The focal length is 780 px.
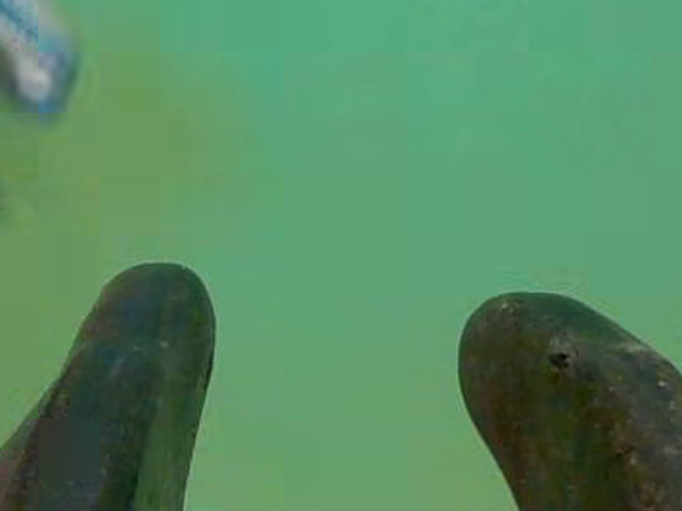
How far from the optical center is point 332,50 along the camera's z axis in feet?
0.754

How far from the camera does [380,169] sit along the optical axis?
0.248m

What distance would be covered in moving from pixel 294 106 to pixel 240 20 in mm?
31

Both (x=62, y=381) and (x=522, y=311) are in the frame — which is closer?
(x=62, y=381)

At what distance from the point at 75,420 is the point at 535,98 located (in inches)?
7.50

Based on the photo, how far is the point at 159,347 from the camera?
0.077 metres

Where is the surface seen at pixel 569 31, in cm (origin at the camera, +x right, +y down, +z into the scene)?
(6.2, -6.1, 21.7)

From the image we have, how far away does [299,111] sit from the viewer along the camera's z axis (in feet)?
0.792

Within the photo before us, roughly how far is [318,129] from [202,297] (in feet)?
0.506

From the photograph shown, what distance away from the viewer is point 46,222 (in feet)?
0.917

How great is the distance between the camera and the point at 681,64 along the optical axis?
0.217 metres

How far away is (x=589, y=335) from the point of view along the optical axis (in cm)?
8.1

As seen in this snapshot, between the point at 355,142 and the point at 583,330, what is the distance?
0.169m

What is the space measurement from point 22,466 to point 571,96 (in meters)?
0.198

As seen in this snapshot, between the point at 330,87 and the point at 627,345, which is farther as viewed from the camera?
the point at 330,87

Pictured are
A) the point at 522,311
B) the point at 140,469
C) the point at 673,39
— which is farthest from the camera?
the point at 673,39

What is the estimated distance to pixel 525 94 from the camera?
0.228 meters

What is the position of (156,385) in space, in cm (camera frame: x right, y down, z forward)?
(-1.7, 1.2, 7.1)

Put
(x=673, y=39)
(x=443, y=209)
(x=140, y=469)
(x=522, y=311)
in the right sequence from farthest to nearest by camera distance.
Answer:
(x=443, y=209) → (x=673, y=39) → (x=522, y=311) → (x=140, y=469)

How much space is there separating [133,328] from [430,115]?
0.171 metres

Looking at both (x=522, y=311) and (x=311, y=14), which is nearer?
(x=522, y=311)

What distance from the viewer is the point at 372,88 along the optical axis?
234mm

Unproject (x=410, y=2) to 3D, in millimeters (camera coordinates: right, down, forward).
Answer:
(19, -71, 219)
